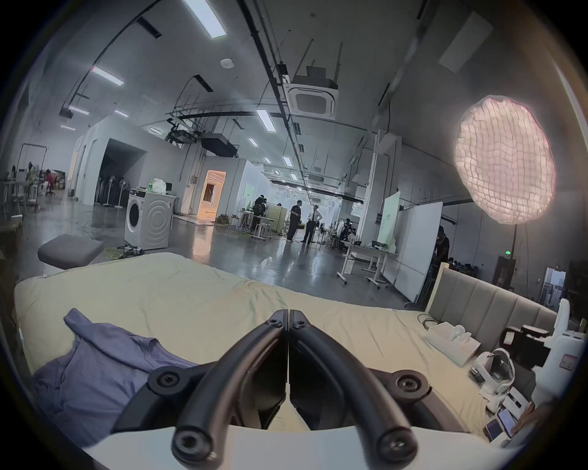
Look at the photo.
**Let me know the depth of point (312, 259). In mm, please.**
Its depth is about 4406 mm.

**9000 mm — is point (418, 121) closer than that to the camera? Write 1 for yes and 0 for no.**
1

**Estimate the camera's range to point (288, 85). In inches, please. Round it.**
About 93 in from the camera.

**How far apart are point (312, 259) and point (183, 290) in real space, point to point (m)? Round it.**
Straight line: 3.88 m.

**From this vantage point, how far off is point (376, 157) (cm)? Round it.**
That's 557 cm.

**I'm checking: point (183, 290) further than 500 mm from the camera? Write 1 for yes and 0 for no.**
1

